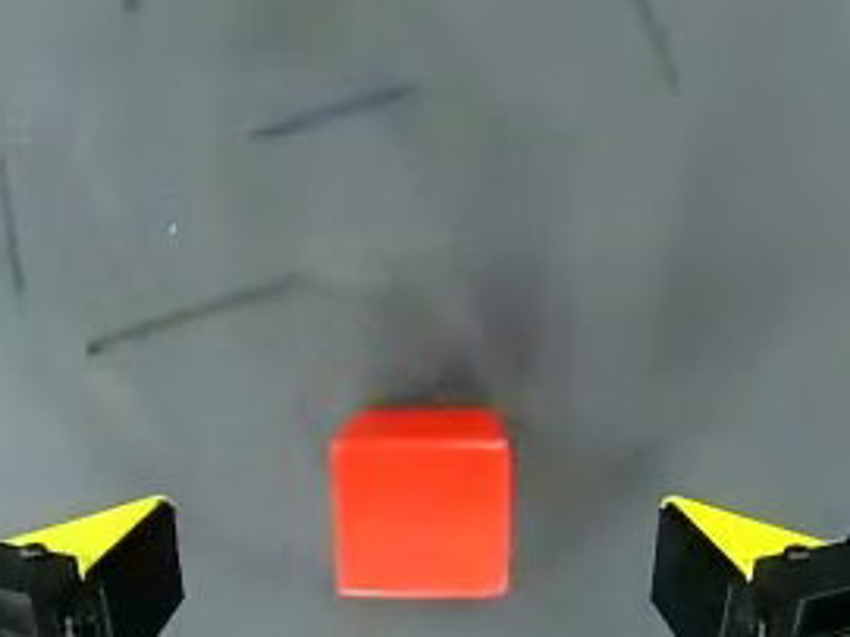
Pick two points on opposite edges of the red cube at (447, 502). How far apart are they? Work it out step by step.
Actual size ~ 3.1 cm
Opposite edges: (334, 502), (512, 502)
Apparent size = 512 - 334 = 178 px
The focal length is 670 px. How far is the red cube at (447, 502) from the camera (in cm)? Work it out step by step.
Depth = focal length * actual size / apparent size = 670 * 3.1 / 178 = 11.7 cm
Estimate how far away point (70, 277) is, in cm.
14.1
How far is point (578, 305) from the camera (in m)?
0.139
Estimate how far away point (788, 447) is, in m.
0.138
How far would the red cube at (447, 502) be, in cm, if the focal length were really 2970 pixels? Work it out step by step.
Depth = focal length * actual size / apparent size = 2970 * 3.1 / 178 = 51.7 cm
